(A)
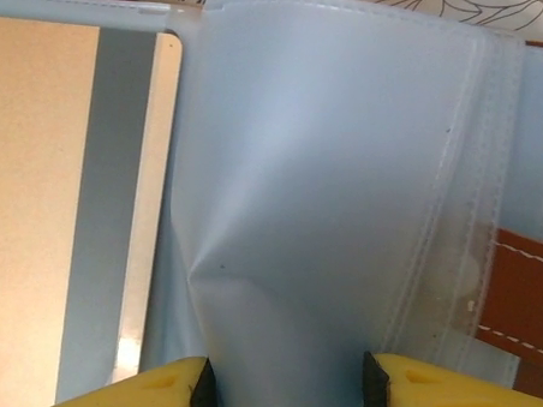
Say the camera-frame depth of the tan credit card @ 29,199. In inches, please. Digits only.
4.0

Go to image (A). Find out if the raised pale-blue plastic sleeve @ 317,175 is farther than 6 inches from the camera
No.

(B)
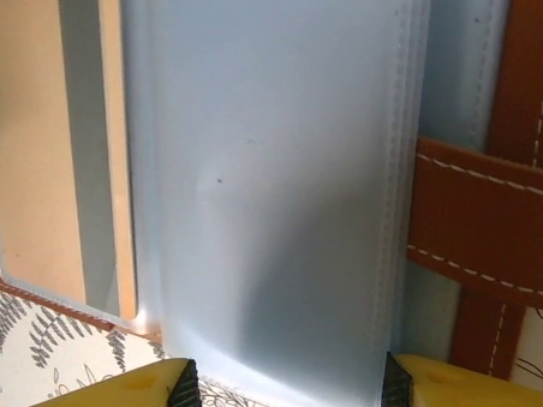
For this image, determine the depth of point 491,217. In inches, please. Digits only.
2.8

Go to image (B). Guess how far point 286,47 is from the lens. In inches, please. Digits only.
3.1

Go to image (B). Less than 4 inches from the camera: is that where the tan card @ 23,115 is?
No.

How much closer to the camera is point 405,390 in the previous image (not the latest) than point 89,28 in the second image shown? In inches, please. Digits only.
1.2

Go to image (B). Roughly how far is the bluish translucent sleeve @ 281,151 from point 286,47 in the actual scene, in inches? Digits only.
0.7

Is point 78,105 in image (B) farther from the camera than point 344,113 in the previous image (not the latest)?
Yes.

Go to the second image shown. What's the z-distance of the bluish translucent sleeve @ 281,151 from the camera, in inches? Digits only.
3.3

